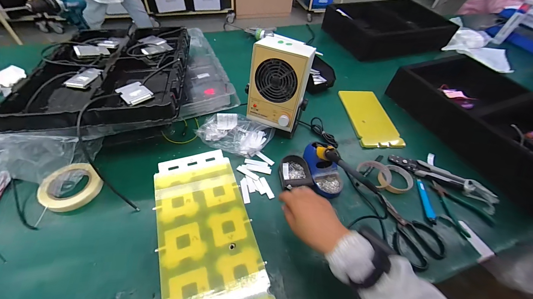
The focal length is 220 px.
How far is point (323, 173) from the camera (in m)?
0.545
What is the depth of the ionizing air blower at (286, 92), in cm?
63.4
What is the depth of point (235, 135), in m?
0.634
